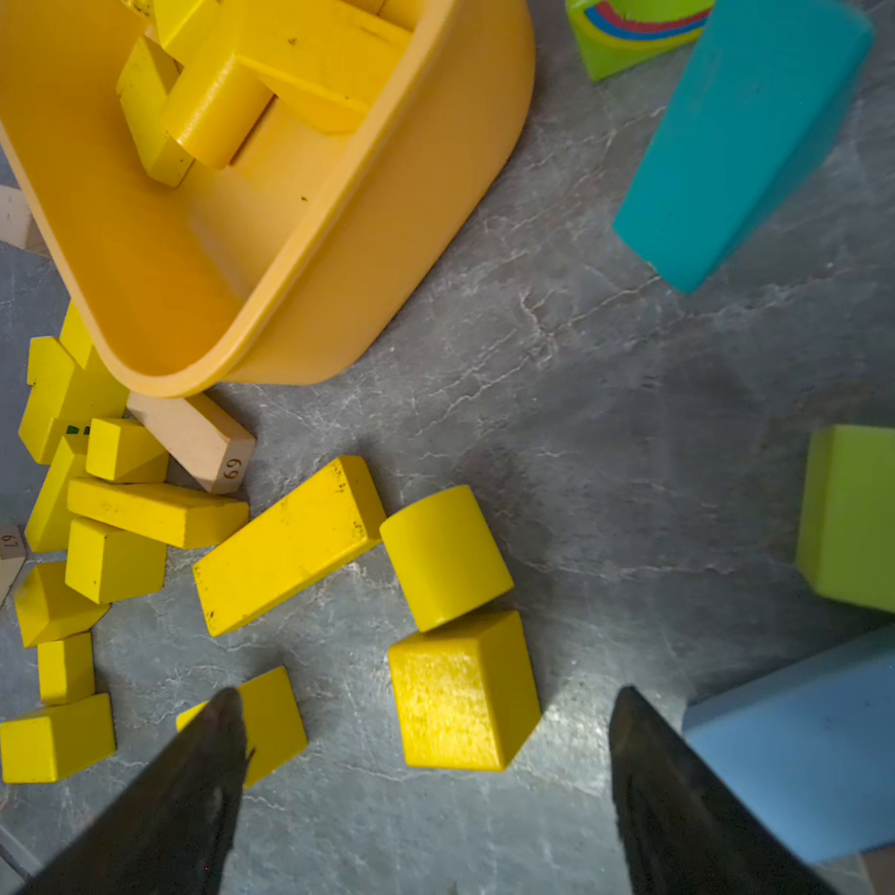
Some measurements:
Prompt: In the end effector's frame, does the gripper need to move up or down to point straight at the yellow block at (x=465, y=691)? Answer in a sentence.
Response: In the tool frame, pointing straight at the yellow block at (x=465, y=691) requires the gripper to move down.

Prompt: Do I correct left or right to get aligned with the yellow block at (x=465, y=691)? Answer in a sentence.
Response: Relative to the gripper, the yellow block at (x=465, y=691) is on the right.

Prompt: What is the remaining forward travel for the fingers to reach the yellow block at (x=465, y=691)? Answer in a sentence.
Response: The fingertips would come level with the yellow block at (x=465, y=691) after a forward move of 2.5 cm.

